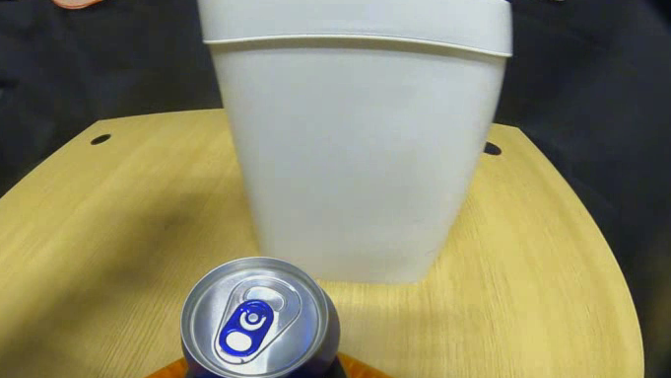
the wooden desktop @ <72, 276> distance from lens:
0.226 metres
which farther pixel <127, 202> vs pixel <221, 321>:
pixel <127, 202>
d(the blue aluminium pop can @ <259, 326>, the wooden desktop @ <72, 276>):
0.276 metres
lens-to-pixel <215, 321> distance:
0.096 metres
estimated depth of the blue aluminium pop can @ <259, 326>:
0.098 metres
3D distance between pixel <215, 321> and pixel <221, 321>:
0.002 metres
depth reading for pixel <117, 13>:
0.425 metres
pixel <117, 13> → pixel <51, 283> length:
0.583 metres
